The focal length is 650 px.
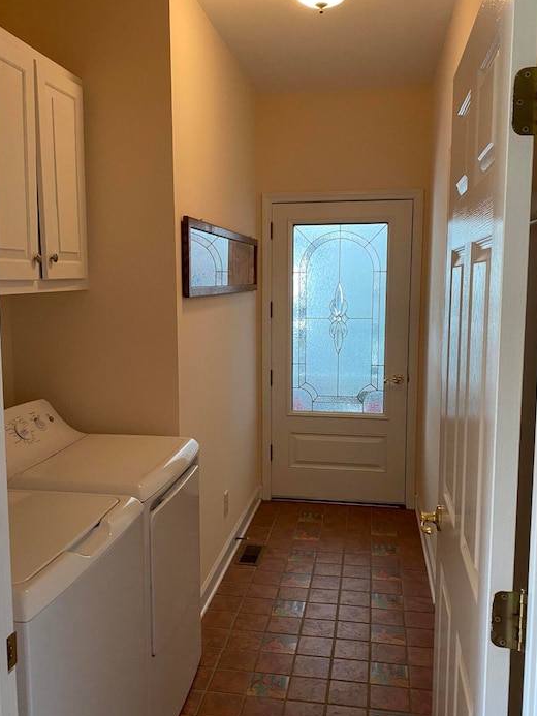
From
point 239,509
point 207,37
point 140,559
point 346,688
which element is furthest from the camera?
point 239,509

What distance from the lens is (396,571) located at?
11.2ft

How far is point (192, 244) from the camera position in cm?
265

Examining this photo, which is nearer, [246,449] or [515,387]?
[515,387]

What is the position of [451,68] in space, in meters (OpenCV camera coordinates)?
(0.80, -1.27, 2.90)

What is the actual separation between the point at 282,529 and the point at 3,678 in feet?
9.83

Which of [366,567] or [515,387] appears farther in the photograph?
[366,567]

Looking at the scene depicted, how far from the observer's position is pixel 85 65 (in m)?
2.49

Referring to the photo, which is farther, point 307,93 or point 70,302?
point 307,93

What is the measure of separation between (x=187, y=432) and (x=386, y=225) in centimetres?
214

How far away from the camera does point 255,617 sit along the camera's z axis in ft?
9.68

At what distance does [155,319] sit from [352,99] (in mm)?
2340

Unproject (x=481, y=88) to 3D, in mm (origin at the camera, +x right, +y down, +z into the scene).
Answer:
(382, -483, 1186)

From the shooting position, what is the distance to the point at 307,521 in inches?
162

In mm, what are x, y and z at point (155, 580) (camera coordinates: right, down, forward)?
(-347, 682, 1988)

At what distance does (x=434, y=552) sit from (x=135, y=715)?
1.91 metres

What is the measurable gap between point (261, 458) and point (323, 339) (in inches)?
36.6

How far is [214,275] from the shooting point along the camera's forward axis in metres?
3.06

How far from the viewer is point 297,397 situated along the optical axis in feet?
14.5

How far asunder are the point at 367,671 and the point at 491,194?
2.13 meters

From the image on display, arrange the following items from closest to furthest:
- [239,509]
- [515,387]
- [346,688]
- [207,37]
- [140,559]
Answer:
[515,387]
[140,559]
[346,688]
[207,37]
[239,509]

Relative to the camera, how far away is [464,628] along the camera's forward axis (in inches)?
48.7

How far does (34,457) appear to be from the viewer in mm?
2225
